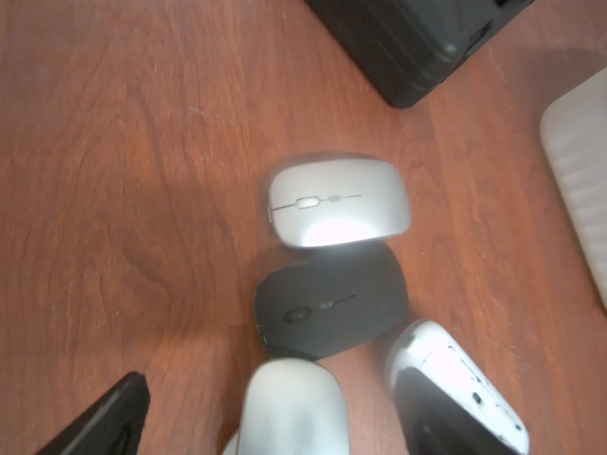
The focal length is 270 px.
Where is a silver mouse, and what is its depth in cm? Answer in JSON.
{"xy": [294, 422], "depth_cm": 13.1}
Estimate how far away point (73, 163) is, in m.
0.17
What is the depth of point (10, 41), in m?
0.18
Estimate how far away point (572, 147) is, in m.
0.24
